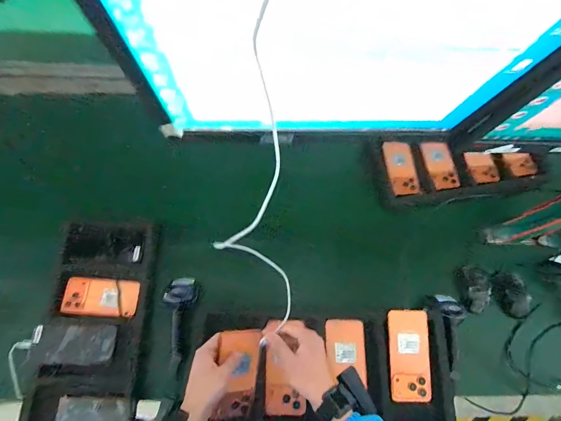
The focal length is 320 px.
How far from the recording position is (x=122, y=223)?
754 mm

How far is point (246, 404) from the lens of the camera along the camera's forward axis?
57.6cm

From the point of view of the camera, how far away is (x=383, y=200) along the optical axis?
0.87 m

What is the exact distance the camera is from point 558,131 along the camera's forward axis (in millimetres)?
389

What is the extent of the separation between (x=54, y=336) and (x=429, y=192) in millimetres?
965

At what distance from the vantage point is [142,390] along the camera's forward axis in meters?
0.66

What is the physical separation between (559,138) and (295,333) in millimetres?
445

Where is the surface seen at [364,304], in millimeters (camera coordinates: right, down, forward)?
(170, 190, 650)

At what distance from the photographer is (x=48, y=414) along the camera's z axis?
63.6 cm

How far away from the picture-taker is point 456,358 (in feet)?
2.25

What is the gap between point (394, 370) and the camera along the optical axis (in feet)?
2.01

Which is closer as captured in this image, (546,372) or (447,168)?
(546,372)

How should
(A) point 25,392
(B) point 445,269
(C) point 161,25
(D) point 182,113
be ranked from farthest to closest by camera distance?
(B) point 445,269, (A) point 25,392, (D) point 182,113, (C) point 161,25

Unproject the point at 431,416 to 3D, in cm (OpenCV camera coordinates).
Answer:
(27.2, 37.0, 57.8)

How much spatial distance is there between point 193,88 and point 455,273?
30.15 inches

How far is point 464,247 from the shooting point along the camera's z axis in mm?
821

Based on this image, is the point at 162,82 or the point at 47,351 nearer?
the point at 162,82

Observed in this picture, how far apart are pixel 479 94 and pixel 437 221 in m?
0.59

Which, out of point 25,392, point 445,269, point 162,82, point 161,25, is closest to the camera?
point 161,25

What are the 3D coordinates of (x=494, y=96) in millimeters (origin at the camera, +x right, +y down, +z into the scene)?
(219, -116, 328)

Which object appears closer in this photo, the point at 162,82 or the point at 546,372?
the point at 162,82

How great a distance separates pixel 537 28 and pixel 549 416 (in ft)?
5.66

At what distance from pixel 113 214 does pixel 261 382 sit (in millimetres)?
496
